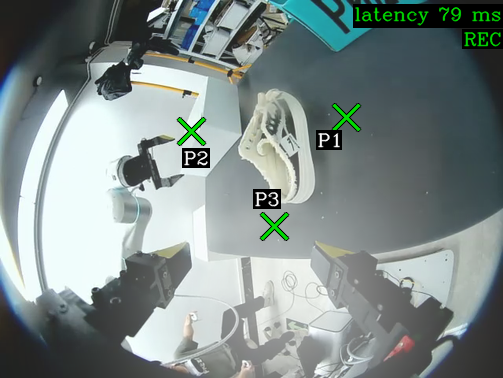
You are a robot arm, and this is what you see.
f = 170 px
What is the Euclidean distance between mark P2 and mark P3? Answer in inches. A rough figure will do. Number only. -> 29
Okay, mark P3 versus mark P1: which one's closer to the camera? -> mark P1
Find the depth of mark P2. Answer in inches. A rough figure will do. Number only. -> 33
